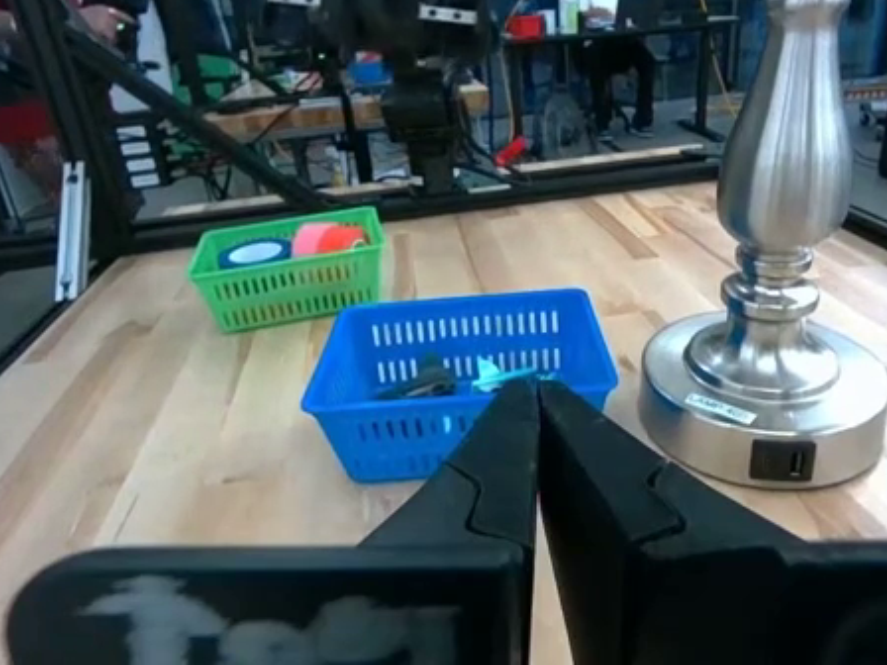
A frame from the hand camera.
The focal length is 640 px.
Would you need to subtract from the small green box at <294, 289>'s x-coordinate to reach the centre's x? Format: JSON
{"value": "no"}
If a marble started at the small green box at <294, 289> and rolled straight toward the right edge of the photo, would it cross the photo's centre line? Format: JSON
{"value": "yes"}
